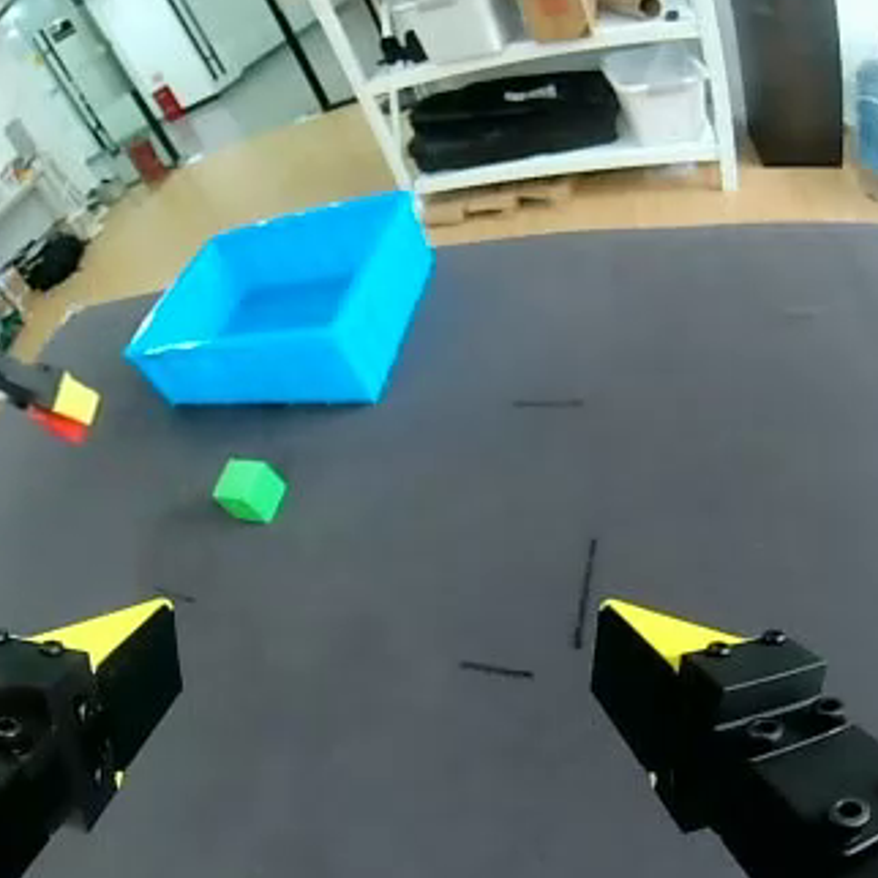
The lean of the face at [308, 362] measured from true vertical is 3 degrees.
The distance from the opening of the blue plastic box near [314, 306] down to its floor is 2.8 inches.
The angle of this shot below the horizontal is 48 degrees.
